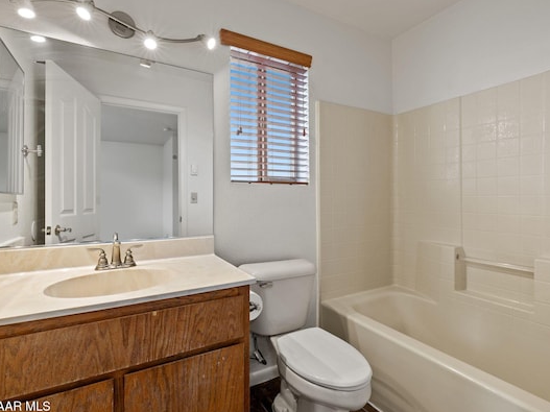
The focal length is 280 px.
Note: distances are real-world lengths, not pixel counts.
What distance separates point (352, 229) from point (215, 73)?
4.64 ft

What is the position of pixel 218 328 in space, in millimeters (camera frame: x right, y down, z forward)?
(-206, 451, 1053)

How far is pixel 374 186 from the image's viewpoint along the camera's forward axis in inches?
88.0

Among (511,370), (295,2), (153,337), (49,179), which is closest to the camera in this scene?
(153,337)

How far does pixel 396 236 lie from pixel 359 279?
50cm

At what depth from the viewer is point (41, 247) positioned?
125 cm

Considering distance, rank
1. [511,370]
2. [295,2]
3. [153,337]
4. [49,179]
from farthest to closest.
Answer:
1. [295,2]
2. [511,370]
3. [49,179]
4. [153,337]

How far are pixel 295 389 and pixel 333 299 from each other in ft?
2.87

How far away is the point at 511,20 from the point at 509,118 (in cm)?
58

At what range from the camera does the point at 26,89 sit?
1234 mm

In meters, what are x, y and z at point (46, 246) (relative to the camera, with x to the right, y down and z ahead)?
(-1.00, 0.18, 1.26)

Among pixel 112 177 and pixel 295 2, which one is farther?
pixel 295 2

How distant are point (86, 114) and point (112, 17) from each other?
1.54 feet

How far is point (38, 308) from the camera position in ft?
2.72

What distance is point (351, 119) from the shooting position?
210cm

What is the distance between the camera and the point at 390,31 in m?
2.21

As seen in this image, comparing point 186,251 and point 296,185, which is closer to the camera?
point 186,251

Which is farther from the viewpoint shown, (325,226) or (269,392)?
(325,226)

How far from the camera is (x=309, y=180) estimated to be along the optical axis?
6.40ft

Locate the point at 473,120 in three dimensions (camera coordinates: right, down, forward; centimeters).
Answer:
(131, -56, 183)

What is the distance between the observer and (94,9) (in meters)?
1.31

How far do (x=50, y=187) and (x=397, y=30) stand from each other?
2525 mm

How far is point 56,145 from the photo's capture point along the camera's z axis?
1.29m
